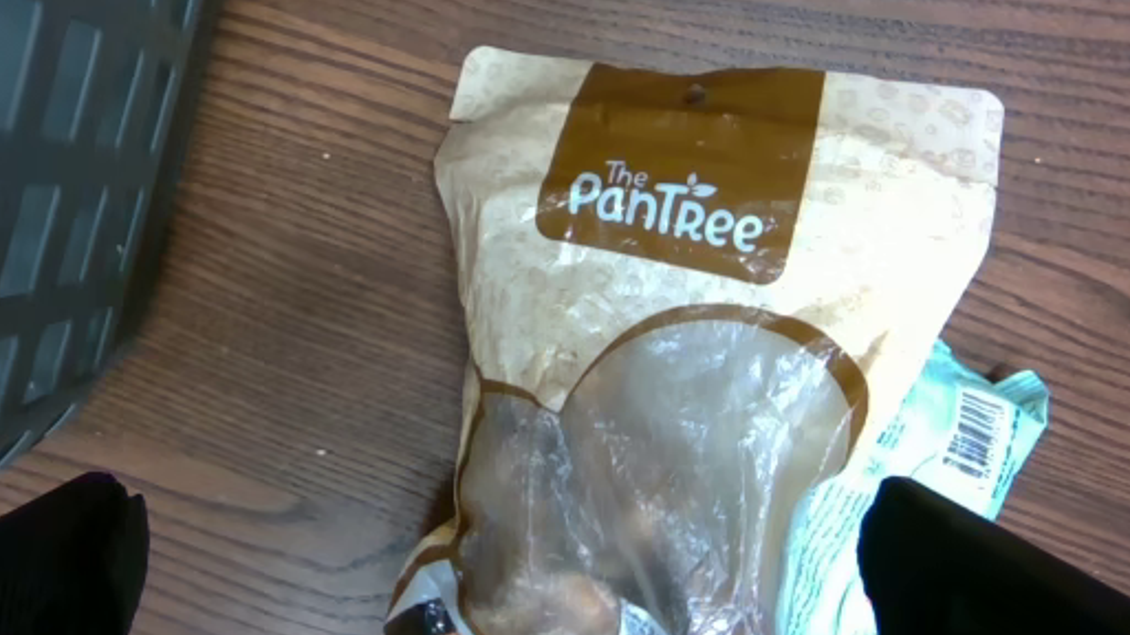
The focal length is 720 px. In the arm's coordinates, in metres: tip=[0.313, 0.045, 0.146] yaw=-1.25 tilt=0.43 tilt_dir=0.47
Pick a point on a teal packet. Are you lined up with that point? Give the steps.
Teal packet: pixel (957, 439)
Spot straight below the gripper: (500, 371)
Error right in the image: about 0.139 m
Error up in the image: about -0.021 m
Image right, in the arm's axes = (cos(yaw), sin(yaw)) = (cos(-1.25), sin(-1.25)) = (0.315, -0.949)
Image up, in the arm's axes = (-sin(yaw), cos(yaw)) = (0.949, 0.315)
Move = error right * image right + error up * image up = 0.139 * (0.315, -0.949) + (-0.021) * (0.949, 0.315) = (0.024, -0.139) m
Target = tip + move = (0.313, 0.045) + (0.024, -0.139) = (0.337, -0.094) m
Distance to move = sqrt(0.024^2 + (-0.139)^2) = 0.141 m
Lined up (within 0.02 m)? 0.141 >= 0.02, so no
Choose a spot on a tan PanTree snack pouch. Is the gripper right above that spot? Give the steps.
Tan PanTree snack pouch: pixel (723, 221)
Spot straight below the gripper: (500, 371)
Error right in the image: about 0.060 m
Error up in the image: about 0.043 m
Image right, in the arm's axes = (cos(yaw), sin(yaw)) = (cos(-1.25), sin(-1.25)) = (0.315, -0.949)
Image up, in the arm's axes = (-sin(yaw), cos(yaw)) = (0.949, 0.315)
Move = error right * image right + error up * image up = 0.060 * (0.315, -0.949) + 0.043 * (0.949, 0.315) = (0.060, -0.043) m
Target = tip + move = (0.313, 0.045) + (0.060, -0.043) = (0.373, 0.002) m
Distance to move = sqrt(0.060^2 + (-0.043)^2) = 0.074 m
Lined up (within 0.02 m)? 0.074 >= 0.02, so no
